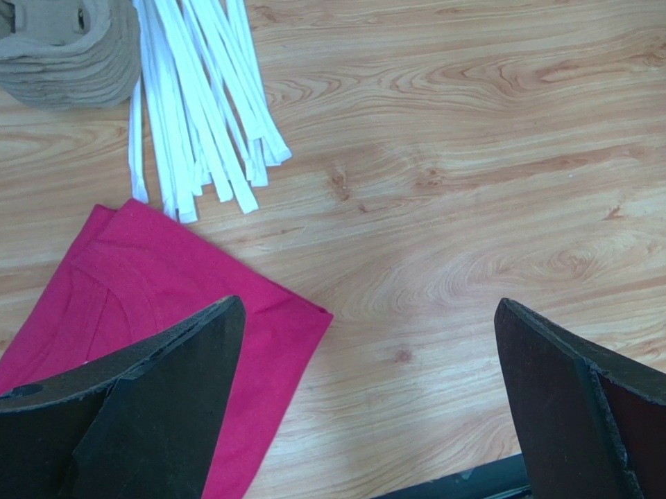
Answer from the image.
* **sensor-to-red cloth at (140,301) distance:** 0.385 m
* **sensor-to-surface at (402,254) distance:** 0.424 m
* **sensor-to-surface at (334,41) distance:** 0.443 m
* **sensor-to-surface at (542,405) distance:** 0.104 m
* **sensor-to-surface at (517,281) distance:** 0.427 m
* **sensor-to-surface at (519,190) distance:** 0.438 m
* **the red cloth at (140,301) → the surface at (542,405) length:** 0.350 m
